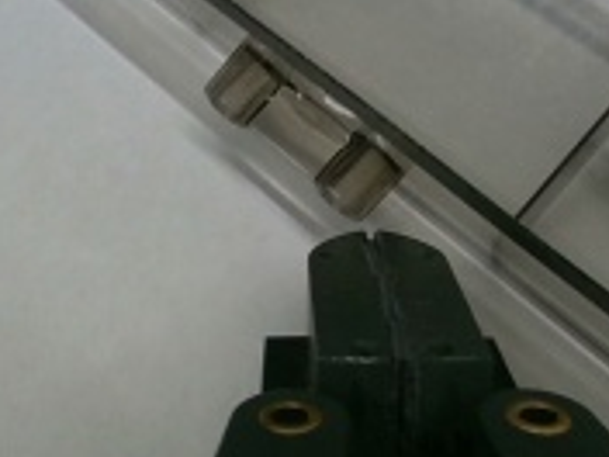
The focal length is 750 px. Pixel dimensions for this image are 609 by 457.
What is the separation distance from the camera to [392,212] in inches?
5.08

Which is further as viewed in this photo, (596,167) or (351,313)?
(596,167)

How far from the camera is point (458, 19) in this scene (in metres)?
0.149

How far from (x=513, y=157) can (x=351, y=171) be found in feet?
0.118

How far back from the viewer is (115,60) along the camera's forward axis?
144 mm

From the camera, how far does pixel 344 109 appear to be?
115 mm

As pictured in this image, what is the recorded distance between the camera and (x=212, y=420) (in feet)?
0.369

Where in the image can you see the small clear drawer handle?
[302,133]

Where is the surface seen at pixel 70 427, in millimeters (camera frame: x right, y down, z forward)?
(-35, 30, 112)

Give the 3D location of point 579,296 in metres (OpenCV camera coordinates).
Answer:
(0.045, 0.011, 0.122)

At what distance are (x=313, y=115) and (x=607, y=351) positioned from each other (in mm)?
59

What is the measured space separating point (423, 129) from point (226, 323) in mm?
50

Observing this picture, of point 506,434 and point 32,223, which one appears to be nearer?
point 506,434

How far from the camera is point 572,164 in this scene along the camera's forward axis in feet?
0.438

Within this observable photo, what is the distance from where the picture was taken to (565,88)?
0.141 m

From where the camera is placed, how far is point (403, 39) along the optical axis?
146 mm

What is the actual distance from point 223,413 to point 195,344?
1.2 cm

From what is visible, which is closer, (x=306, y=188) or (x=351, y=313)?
(x=351, y=313)
